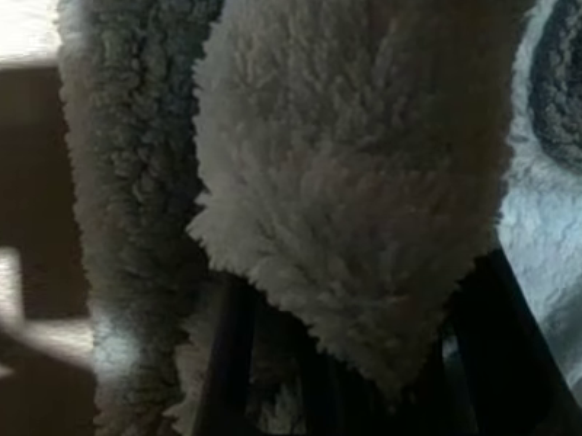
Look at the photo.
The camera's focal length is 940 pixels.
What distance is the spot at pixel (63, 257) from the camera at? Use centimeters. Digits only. 12.9
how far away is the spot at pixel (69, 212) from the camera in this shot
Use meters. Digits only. 0.129
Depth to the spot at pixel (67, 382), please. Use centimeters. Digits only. 13.2
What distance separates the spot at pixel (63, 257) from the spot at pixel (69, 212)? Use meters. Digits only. 0.006
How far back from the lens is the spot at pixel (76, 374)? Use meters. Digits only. 0.132
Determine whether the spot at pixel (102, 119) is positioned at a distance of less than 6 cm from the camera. no
